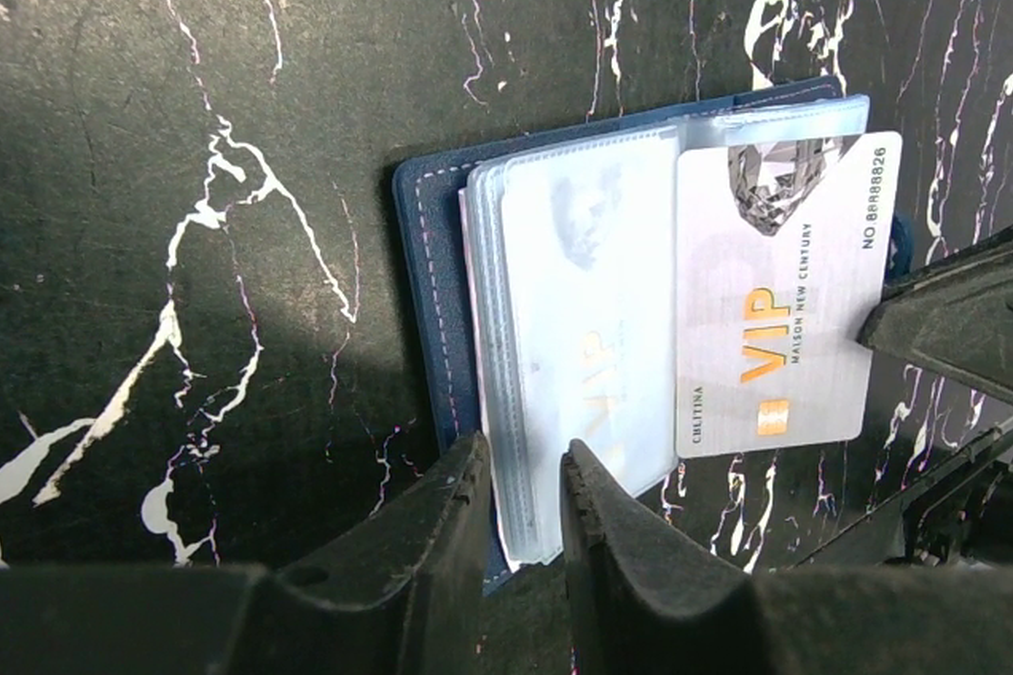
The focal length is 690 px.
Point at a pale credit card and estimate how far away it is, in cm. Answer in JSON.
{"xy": [781, 202], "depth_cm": 16.7}
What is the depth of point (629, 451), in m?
0.181
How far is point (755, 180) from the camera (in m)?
0.166
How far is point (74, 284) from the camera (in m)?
0.101
